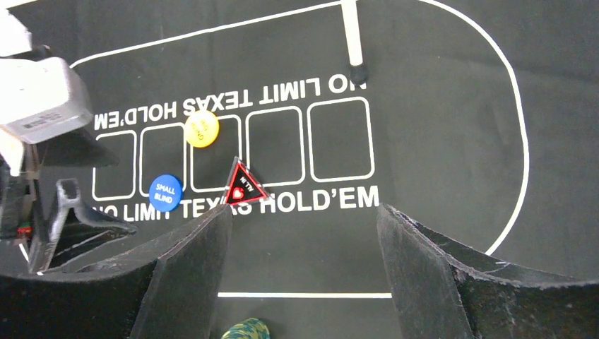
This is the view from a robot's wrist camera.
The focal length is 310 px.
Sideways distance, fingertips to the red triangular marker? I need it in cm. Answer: Left: 7.0cm
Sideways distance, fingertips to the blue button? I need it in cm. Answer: Left: 17.8cm
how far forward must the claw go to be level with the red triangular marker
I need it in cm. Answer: 15.4cm
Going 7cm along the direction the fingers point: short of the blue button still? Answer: Yep
